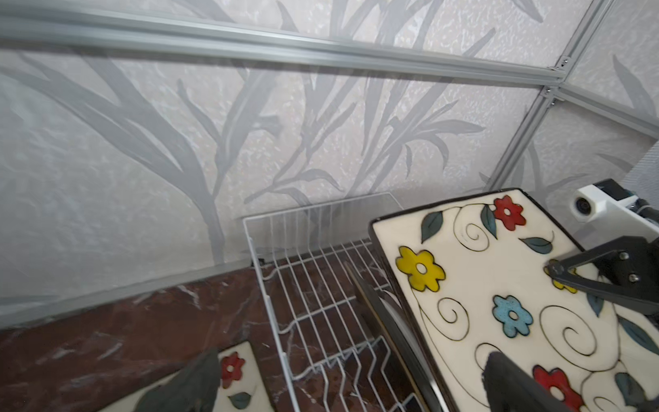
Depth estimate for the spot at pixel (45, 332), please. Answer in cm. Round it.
44 cm.

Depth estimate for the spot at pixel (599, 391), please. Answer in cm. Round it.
18 cm.

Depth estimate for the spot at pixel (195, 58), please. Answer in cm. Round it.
37 cm.

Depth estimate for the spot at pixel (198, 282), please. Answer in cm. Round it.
53 cm.

